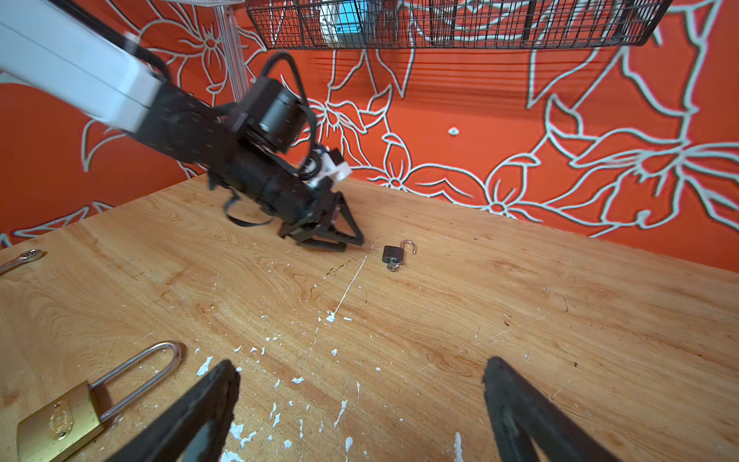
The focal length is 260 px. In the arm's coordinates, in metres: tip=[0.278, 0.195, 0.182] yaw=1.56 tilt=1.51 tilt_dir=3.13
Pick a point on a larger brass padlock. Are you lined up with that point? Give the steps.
Larger brass padlock: at (60, 424)
Going straight down, the gripper lands: below the image
Gap right in the image ~ -0.255 m
Gap up in the image ~ 0.057 m
Image right, in the arm's axes = (cos(yaw), sin(yaw)) = (cos(1.56), sin(1.56)) = (0.011, 1.000)
Image up, in the arm's axes = (-sin(yaw), cos(yaw)) = (-1.000, 0.011)
Move = gap right * image right + gap up * image up = -0.255 * (0.011, 1.000) + 0.057 * (-1.000, 0.011) = (-0.060, -0.254) m
Goal = tip + move = (0.278, 0.195) + (-0.060, -0.254) = (0.218, -0.059) m
Distance to move = sqrt((-0.060)**2 + (-0.254)**2) = 0.261 m
Lined up (within 0.02 m)? 0.261 >= 0.02, so no
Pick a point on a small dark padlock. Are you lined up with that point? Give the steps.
Small dark padlock: at (393, 254)
Going straight down, the gripper lands: below the image
Gap right in the image ~ 0.054 m
Gap up in the image ~ 0.270 m
Image right, in the arm's axes = (cos(yaw), sin(yaw)) = (cos(1.56), sin(1.56)) = (0.011, 1.000)
Image up, in the arm's axes = (-sin(yaw), cos(yaw)) = (-1.000, 0.011)
Move = gap right * image right + gap up * image up = 0.054 * (0.011, 1.000) + 0.270 * (-1.000, 0.011) = (-0.269, 0.057) m
Goal = tip + move = (0.278, 0.195) + (-0.269, 0.057) = (0.009, 0.252) m
Distance to move = sqrt((-0.269)**2 + 0.057**2) = 0.275 m
Lined up (within 0.02 m)? 0.275 >= 0.02, so no
